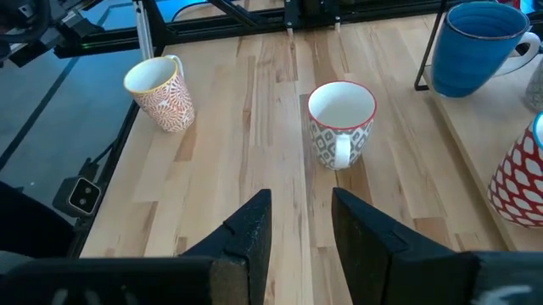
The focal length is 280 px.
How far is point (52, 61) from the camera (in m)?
2.354
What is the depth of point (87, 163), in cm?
42.3
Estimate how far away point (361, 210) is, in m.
0.084
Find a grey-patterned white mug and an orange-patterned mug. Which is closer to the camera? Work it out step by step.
Grey-patterned white mug: pixel (342, 104), depth ~ 37.3 cm
Orange-patterned mug: pixel (149, 71), depth ~ 45.2 cm
Depths: 37.3 < 45.2
Answer: grey-patterned white mug
